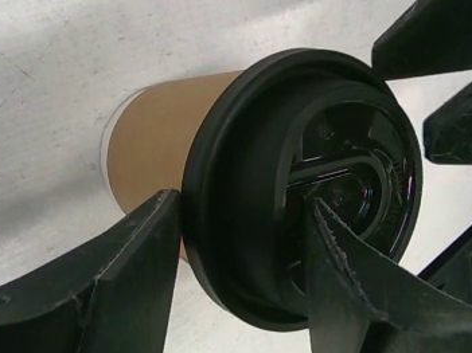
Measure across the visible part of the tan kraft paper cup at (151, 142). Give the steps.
True size ≈ 5.7 cm
Opposite edges: (119, 205), (184, 79)
Size in pixels = √((184 - 119)² + (205 - 79)²) = 142 px
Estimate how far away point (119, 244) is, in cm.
10.2
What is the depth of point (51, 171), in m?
0.208
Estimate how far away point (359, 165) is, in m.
0.157
